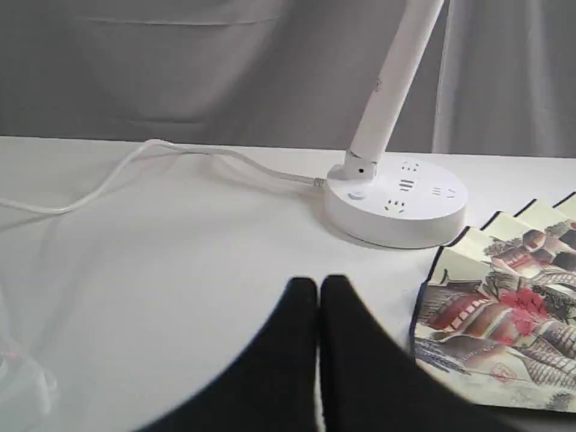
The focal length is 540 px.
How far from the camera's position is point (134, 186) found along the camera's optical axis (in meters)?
0.59

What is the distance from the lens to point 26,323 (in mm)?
401

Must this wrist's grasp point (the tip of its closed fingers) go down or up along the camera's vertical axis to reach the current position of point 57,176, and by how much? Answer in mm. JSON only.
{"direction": "up", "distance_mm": 65}

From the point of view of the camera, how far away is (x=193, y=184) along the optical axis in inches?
23.57

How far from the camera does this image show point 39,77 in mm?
1417

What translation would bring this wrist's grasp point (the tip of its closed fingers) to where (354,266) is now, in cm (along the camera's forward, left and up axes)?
(35.5, -5.2, -2.2)

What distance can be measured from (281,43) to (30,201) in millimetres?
896

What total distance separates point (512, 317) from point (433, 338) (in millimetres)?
71

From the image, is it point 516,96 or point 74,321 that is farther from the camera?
point 516,96

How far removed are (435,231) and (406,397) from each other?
17.83 inches

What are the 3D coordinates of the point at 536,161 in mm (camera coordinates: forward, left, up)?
(692, -324, 71)

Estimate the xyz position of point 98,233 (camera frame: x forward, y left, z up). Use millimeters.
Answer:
(504, 173, -16)

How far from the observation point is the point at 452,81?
1.30 m

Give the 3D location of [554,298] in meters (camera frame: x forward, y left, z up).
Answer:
(0.438, -0.217, -0.067)

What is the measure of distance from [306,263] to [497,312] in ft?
0.53

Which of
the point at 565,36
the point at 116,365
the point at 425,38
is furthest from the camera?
the point at 565,36

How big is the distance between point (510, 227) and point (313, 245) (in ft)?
0.68

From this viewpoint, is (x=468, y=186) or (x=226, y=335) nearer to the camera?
(x=226, y=335)

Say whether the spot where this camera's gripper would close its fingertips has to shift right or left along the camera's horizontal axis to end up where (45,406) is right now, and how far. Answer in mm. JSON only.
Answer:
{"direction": "left", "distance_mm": 149}

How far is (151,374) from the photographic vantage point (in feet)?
1.20

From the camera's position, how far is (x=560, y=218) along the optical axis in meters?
0.56

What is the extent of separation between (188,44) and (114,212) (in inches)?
35.67

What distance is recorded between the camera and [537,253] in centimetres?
50.2

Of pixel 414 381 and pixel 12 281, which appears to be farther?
pixel 12 281

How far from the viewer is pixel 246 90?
1366 millimetres

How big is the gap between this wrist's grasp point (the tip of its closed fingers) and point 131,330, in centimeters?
30.5

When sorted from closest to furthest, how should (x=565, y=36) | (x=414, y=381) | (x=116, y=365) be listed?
(x=414, y=381)
(x=116, y=365)
(x=565, y=36)
